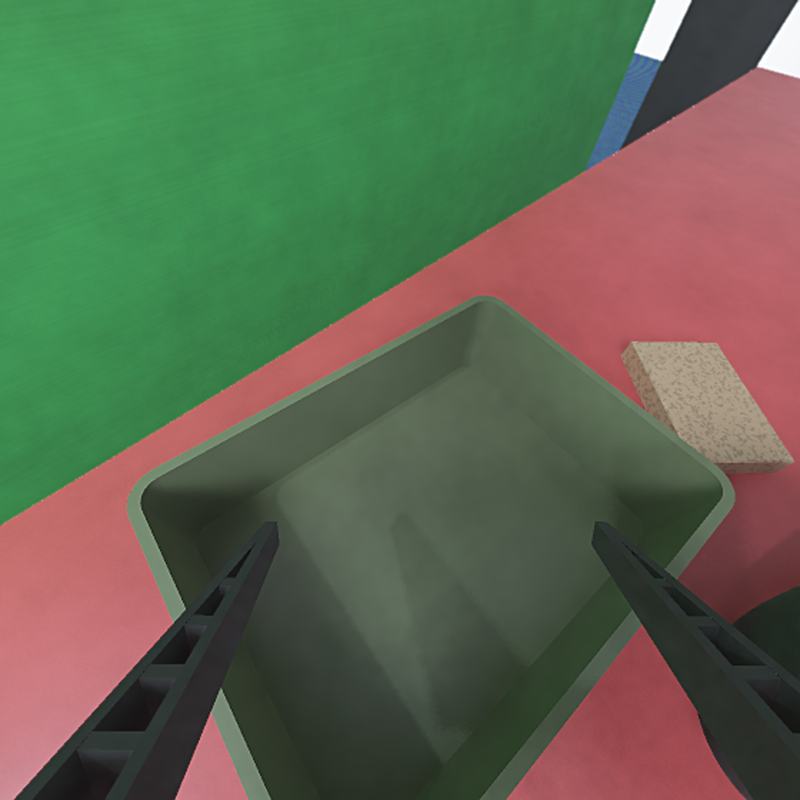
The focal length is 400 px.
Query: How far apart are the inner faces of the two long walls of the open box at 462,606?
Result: 12.5 centimetres
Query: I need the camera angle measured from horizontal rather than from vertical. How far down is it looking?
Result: 55 degrees
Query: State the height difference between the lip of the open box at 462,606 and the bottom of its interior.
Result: 5.0 centimetres
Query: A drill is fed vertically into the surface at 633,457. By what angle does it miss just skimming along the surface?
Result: 0 degrees
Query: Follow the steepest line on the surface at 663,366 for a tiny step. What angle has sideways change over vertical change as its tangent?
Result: 90 degrees
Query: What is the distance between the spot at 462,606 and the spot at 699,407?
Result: 16.7 centimetres
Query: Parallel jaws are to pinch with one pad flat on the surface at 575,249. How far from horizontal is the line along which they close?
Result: 90 degrees
